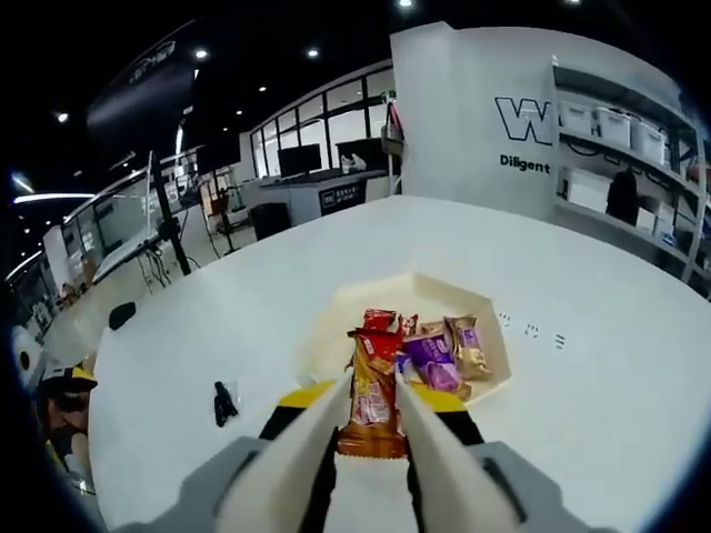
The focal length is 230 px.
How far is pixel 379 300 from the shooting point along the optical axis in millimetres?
299

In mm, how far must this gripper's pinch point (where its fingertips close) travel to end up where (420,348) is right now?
92

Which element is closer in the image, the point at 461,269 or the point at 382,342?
the point at 382,342

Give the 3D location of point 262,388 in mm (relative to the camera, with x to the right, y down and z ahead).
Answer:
(-109, 111, 206)

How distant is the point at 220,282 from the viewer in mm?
413

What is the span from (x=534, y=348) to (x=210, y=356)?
39.8 cm

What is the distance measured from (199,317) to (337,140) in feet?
13.751

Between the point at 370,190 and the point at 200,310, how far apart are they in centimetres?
220.9

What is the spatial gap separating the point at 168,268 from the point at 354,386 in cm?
399.9

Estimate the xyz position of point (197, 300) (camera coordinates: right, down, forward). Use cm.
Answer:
(-33.1, 3.8, 36.2)

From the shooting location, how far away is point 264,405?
0.187 meters

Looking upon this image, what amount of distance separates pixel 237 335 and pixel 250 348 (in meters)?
0.038

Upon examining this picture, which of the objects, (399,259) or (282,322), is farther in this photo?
(399,259)

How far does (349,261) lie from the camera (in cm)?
43.9

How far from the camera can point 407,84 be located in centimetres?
184.5

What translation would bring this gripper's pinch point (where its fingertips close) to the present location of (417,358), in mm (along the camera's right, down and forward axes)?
(33, 16, 78)

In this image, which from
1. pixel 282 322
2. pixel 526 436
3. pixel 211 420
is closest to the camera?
pixel 526 436

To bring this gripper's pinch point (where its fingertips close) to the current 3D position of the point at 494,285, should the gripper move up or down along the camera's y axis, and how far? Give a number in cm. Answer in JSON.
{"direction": "up", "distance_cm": 4.7}

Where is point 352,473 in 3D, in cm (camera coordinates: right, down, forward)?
(-1.2, 14.6, 13.2)

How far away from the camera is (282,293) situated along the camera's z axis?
0.360 metres

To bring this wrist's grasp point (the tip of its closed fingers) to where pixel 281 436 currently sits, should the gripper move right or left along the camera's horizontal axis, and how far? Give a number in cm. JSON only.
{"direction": "left", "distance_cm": 3.7}

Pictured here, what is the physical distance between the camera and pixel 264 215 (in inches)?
90.14

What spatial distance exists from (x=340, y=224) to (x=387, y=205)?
0.778ft

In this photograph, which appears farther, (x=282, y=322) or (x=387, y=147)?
(x=387, y=147)

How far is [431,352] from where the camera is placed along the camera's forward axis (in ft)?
0.662

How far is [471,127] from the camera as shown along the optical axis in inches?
72.36

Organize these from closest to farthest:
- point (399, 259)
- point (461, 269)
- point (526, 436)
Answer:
point (526, 436) < point (461, 269) < point (399, 259)
